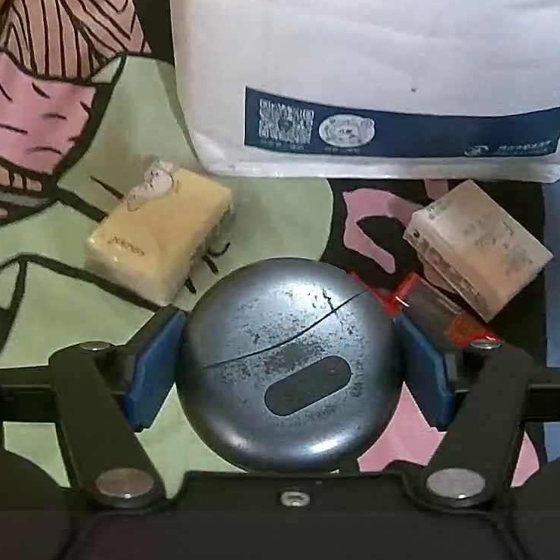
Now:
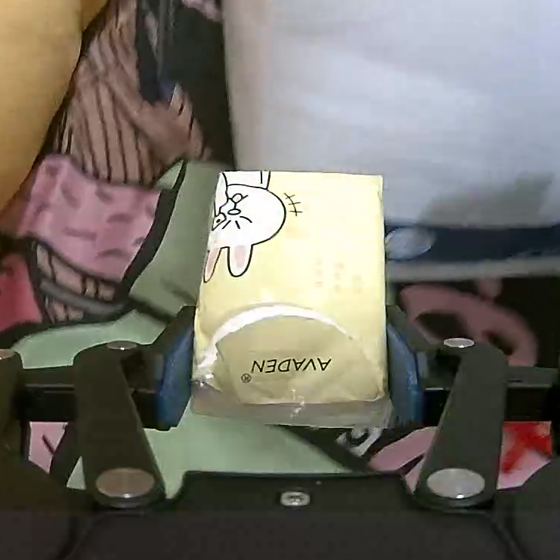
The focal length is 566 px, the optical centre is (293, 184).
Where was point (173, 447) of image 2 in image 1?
hidden
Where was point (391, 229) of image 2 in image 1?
[329, 114]
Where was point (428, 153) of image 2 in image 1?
[369, 31]
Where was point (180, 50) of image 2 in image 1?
out of view
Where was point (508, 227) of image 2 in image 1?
[459, 121]
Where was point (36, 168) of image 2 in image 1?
out of view
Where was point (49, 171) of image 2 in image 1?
out of view
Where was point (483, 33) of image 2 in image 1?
out of view
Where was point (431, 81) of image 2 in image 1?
out of view
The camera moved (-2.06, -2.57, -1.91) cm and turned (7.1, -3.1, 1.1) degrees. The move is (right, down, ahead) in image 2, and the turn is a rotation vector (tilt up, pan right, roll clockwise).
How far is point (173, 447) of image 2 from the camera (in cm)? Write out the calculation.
In image 1: hidden, so can't triangulate
Estimated depth ~ 27.9 cm
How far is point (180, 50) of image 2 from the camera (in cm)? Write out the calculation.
In image 1: out of view, so can't triangulate
Estimated depth ~ 54.8 cm
